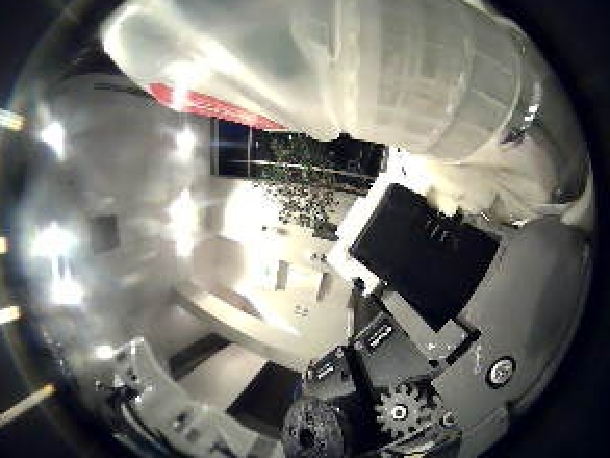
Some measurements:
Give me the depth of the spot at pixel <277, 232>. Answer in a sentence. By my estimate, the spot at pixel <277, 232> is 10.9 ft from the camera.
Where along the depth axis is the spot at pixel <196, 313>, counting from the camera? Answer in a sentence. In this image, the depth of the spot at pixel <196, 313> is roughly 10.0 ft.
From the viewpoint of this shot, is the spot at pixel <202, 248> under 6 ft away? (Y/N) N.
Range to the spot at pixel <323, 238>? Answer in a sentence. Looking through the camera, the spot at pixel <323, 238> is about 10.1 ft away.
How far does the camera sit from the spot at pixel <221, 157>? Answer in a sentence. The spot at pixel <221, 157> lies at roughly 11.5 ft from the camera.
